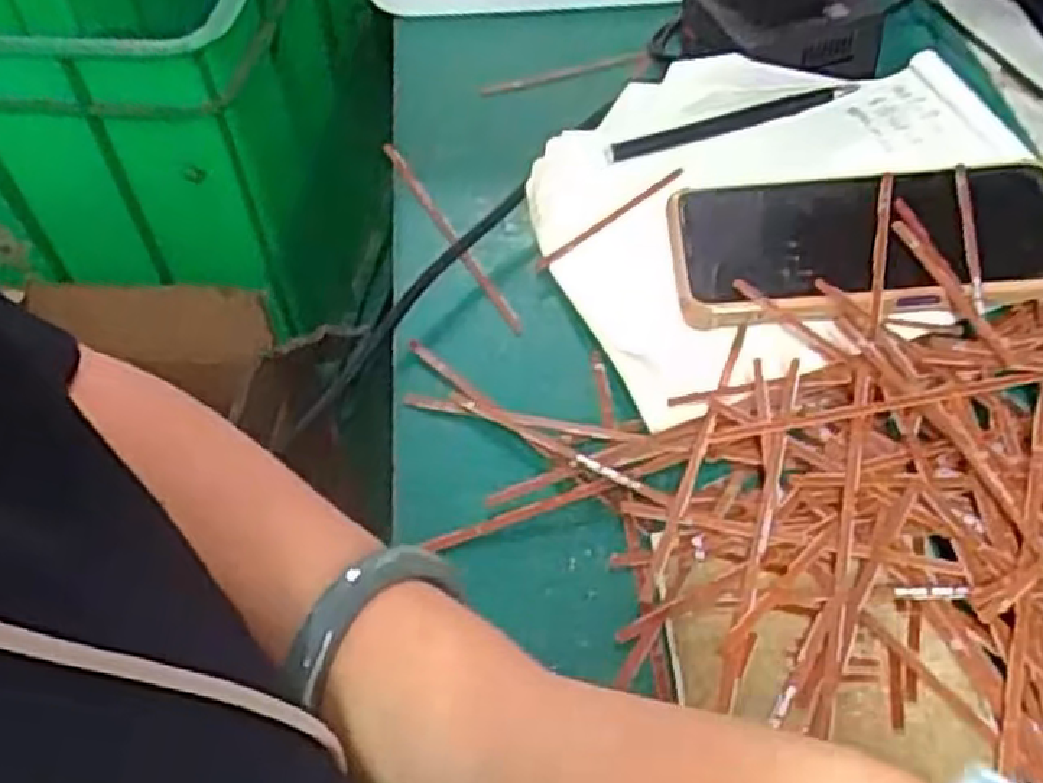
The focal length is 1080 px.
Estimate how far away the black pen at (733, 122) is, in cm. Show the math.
Edge pixels: (608, 156), (855, 87)
Physical size across the view ≈ 12.0 cm
Apparent size = √((855 − 608)² + (156 − 87)²) = 256 px
Distance = focal length × physical size ÷ apparent size = 1080 × 12.0 ÷ 256 = 50.6 cm
